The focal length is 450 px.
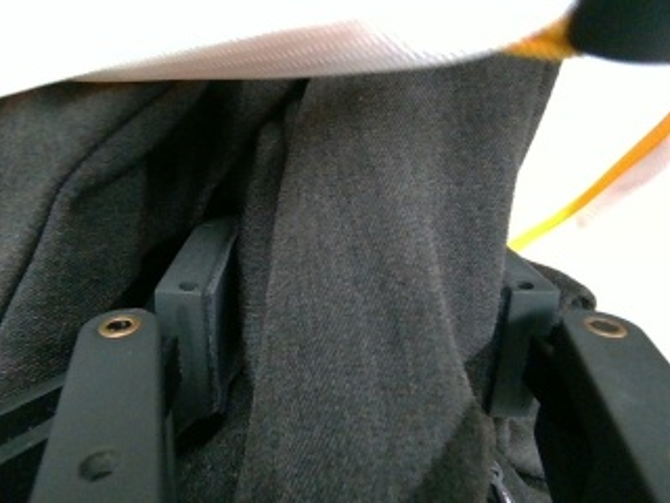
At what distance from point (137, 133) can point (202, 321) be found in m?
0.040

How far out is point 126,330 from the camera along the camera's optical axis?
0.226 ft

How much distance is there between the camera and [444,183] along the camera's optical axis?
84 mm

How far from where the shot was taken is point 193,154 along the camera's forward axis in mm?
98

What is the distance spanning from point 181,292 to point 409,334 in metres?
0.038

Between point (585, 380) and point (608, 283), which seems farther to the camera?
point (608, 283)

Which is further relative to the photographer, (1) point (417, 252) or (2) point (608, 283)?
(2) point (608, 283)

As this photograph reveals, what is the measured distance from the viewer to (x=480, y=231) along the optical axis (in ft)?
0.271

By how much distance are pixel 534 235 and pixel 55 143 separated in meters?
0.217

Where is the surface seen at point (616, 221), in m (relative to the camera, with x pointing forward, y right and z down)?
(0.256, 0.153, -0.017)

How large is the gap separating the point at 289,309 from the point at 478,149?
4.6cm

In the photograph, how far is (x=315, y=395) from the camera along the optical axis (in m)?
0.071

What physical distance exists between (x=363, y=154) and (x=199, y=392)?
0.052 metres

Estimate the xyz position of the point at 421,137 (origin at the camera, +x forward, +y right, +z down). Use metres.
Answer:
(0.085, 0.016, -0.021)

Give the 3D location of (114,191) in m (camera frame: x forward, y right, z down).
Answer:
(0.087, -0.044, -0.012)

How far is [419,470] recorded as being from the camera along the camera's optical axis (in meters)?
0.066

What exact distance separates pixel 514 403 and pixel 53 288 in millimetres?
88

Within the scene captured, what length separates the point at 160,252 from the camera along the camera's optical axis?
9.8 centimetres

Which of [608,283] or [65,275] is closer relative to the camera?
[65,275]

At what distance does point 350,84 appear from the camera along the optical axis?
0.086 meters

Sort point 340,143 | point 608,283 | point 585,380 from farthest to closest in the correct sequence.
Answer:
1. point 608,283
2. point 340,143
3. point 585,380

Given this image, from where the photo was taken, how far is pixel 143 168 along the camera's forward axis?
3.57 inches

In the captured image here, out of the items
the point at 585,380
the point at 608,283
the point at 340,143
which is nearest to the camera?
the point at 585,380
